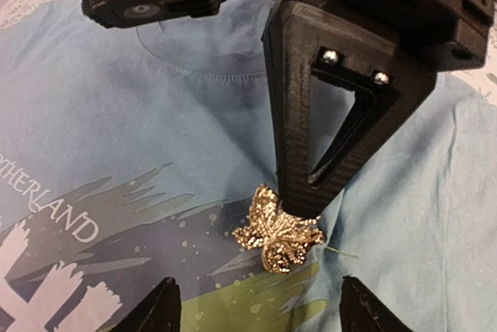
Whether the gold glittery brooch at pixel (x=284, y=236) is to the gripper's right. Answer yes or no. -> yes
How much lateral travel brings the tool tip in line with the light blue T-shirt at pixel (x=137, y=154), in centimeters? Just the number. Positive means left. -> +7.2
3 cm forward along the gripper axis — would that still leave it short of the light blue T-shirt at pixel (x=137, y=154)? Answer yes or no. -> yes
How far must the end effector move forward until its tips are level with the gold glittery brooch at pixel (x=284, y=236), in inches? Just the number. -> 1.0
